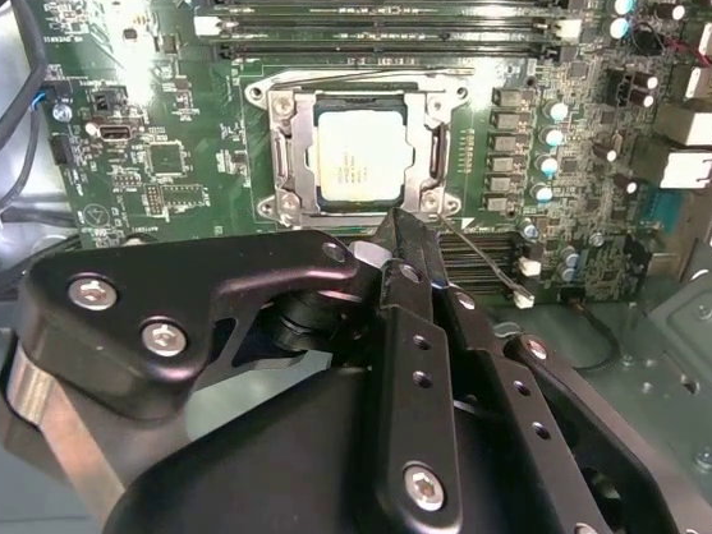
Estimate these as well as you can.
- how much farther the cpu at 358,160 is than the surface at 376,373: 0.16 m
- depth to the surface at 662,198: 0.26 m
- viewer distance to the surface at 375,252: 0.14 m
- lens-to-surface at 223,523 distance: 0.06 m
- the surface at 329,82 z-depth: 0.23 m
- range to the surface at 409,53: 0.22 m
